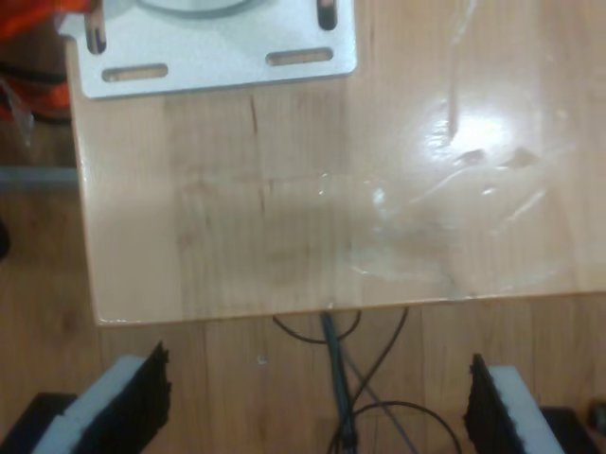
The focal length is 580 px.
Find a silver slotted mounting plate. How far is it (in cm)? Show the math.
Position in the image: (209, 52)
Opposite edges: (77, 51), (354, 29)
Apparent size = sqrt((354 - 77)^2 + (51 - 29)^2) = 278 px
Actual size ≈ 13.1 cm
Depth = focal length * actual size / apparent size = 580 * 13.1 / 278 = 27.3 cm
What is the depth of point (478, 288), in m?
0.281
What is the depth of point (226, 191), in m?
0.282
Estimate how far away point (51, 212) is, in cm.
107.3
